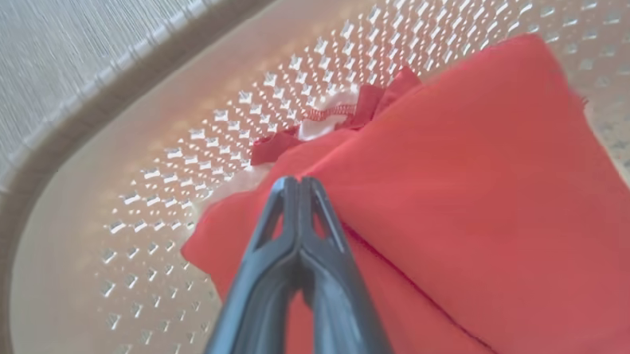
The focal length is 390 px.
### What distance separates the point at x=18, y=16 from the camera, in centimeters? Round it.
About 27 cm from the camera.

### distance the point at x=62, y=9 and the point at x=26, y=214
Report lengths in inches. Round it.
approx 9 in

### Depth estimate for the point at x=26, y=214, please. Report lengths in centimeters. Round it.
13 cm, roughly.

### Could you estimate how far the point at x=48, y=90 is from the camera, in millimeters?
Around 270 mm.

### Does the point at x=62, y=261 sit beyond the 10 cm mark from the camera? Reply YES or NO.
YES

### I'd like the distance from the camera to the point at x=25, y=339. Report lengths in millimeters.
It's about 138 mm away.

